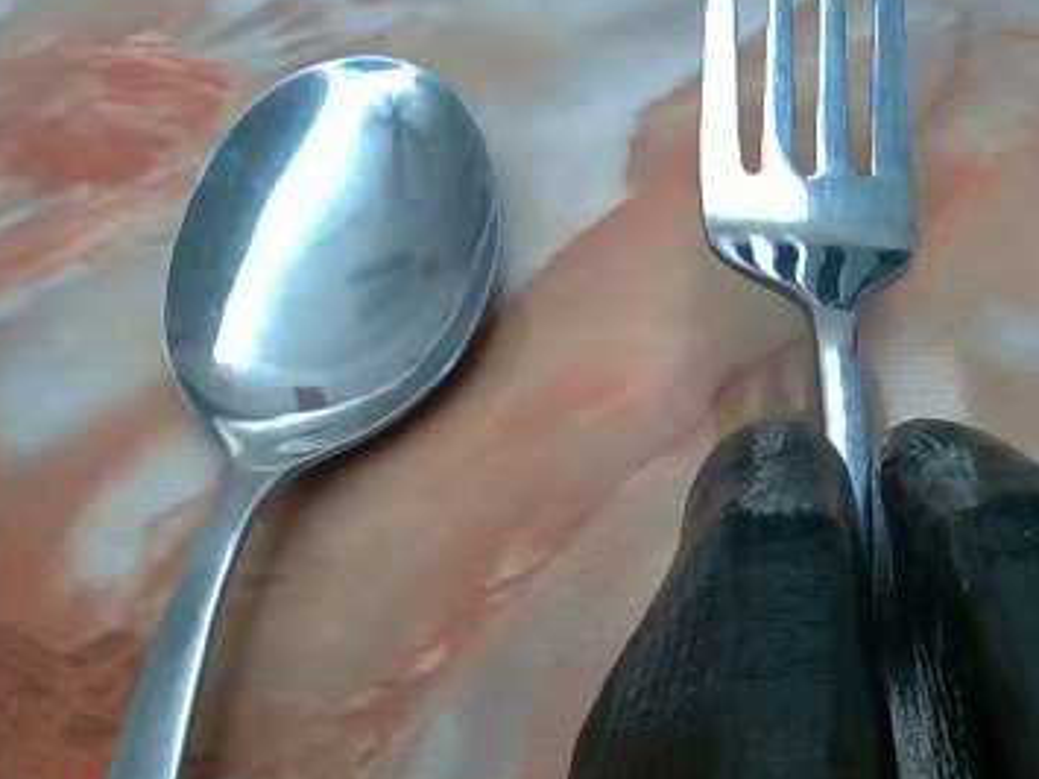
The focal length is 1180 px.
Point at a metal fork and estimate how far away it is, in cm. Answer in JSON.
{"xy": [832, 232], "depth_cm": 14.4}
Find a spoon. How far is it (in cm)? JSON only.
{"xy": [332, 276], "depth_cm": 13.5}
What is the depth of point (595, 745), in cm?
8.1
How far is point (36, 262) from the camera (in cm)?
15.7
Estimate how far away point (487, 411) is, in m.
0.131
